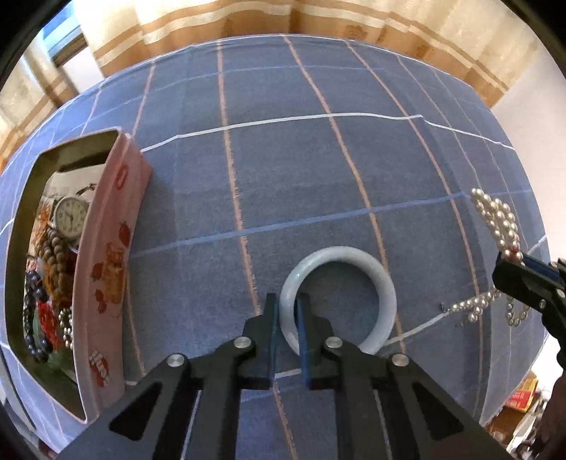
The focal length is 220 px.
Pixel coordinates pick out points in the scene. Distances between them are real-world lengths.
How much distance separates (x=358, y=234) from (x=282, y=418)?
0.133 metres

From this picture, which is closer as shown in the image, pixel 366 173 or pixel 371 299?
pixel 371 299

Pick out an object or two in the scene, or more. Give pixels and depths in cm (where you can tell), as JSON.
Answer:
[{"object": "watch", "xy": [71, 216]}, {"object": "pearl strand", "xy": [495, 219]}, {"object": "open pink tin", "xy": [106, 248], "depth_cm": 10.0}, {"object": "pale jade bangle", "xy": [354, 253]}]

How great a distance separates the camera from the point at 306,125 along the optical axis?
15.9 centimetres

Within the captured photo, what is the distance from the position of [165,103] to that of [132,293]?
0.581ft

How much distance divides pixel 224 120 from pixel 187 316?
0.500 feet

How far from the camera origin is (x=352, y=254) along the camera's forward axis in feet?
0.412

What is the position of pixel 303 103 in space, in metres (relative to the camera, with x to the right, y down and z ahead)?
(0.017, -0.125, 0.165)

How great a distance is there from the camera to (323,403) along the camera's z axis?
0.110 m

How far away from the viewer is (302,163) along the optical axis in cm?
15.0

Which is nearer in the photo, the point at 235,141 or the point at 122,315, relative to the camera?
the point at 122,315

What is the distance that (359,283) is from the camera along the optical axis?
13.2 cm

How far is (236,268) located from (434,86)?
37.9 cm

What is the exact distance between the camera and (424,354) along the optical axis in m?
0.121

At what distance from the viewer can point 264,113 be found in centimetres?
16.0

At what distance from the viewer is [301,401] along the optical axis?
0.110m

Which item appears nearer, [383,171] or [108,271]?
[108,271]

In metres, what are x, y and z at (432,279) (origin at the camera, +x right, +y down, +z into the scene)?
(0.111, 0.027, 0.135)
